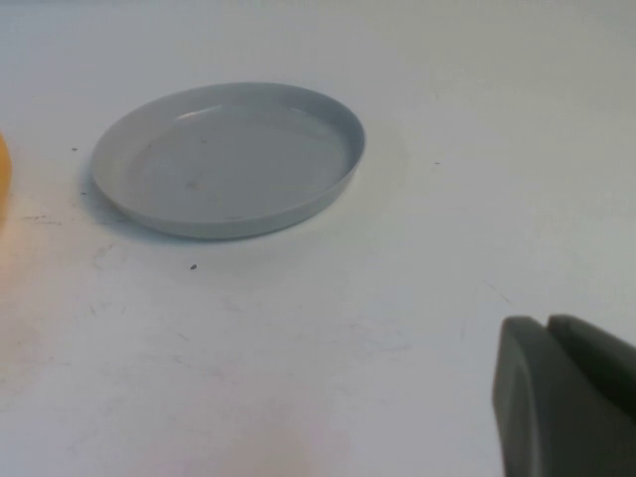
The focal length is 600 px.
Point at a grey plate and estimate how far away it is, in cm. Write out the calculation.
Pixel: (237, 159)
Edge pixels: (92, 160), (358, 160)
Apparent span = 358 - 92 = 266 px
Real span ≈ 18.0 cm
Distance from the camera = focal length × real span / apparent span = 600 × 18.0 / 266 = 40.6 cm
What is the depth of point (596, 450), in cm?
7.0
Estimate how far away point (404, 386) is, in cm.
27.8
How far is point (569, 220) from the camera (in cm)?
37.0
